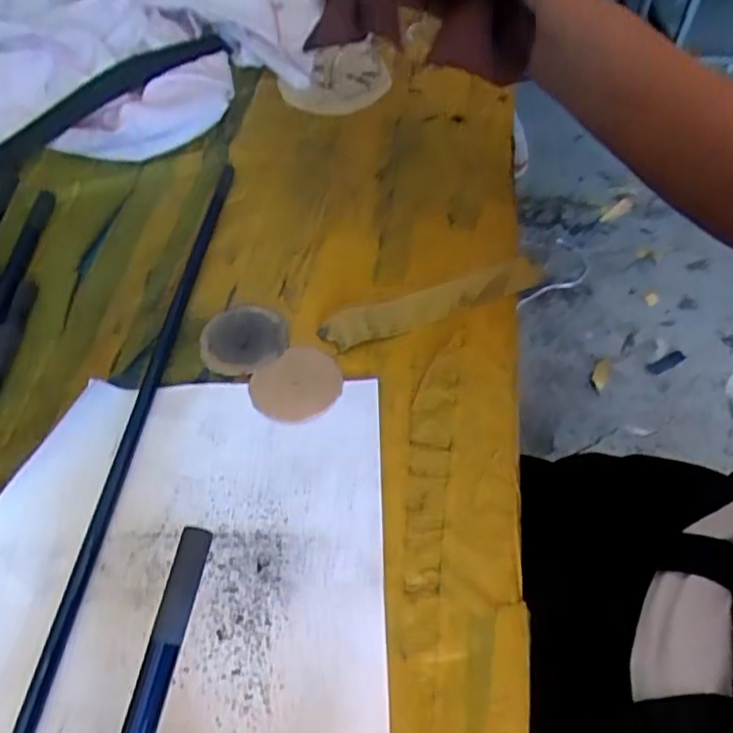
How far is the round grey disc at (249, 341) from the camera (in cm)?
44.0
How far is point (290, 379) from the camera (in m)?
0.413
